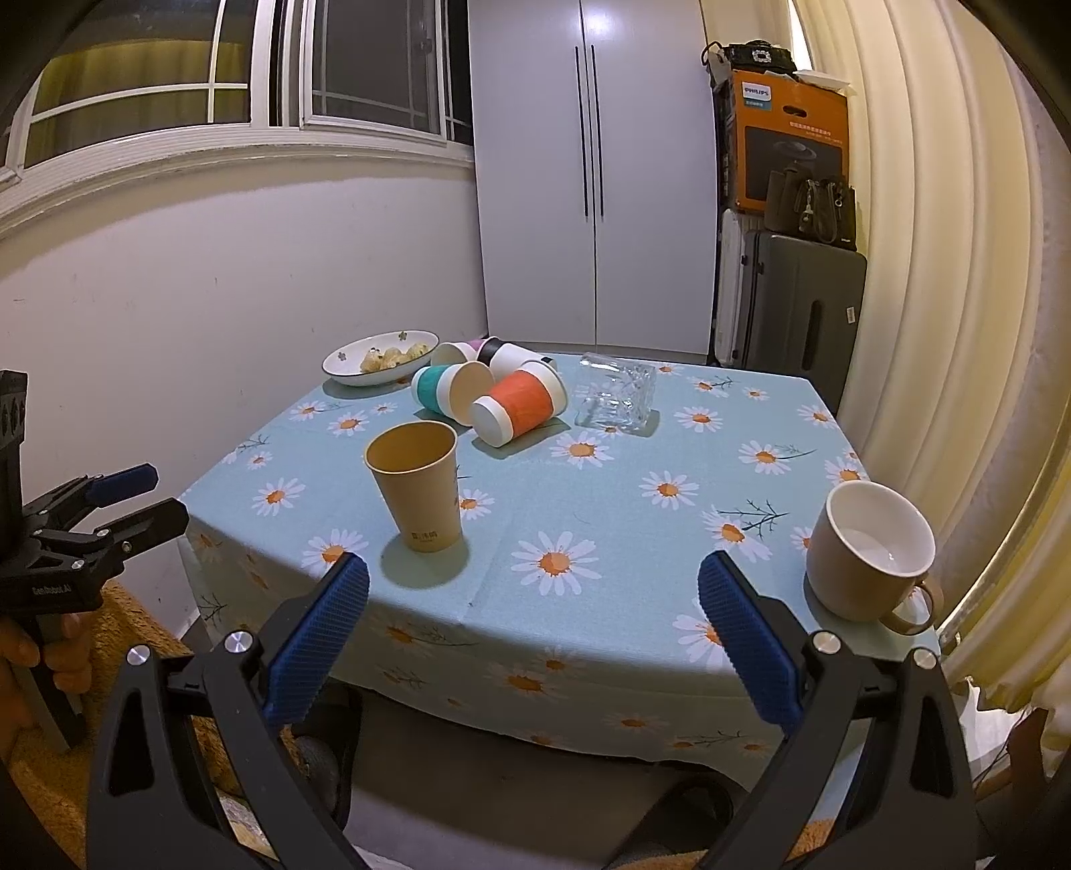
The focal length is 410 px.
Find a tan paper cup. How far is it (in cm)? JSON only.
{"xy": [419, 492], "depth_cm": 27.9}
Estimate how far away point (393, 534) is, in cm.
33.6
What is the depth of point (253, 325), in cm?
72.1
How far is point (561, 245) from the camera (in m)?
1.576
